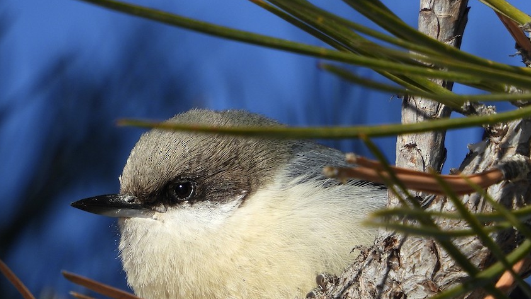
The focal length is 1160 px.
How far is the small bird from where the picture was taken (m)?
Along the camera's viewing axis, the small bird is 0.189 m out.

